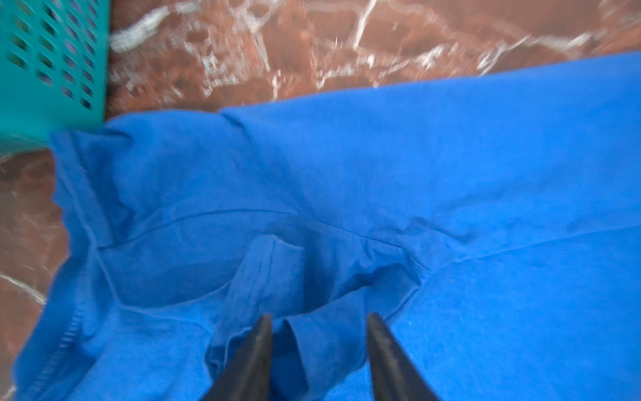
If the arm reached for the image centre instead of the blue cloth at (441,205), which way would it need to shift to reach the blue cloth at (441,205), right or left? right
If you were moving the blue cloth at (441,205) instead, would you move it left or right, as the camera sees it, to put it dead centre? left
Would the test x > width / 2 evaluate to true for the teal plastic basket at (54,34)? no
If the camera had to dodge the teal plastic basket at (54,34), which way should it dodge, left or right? right
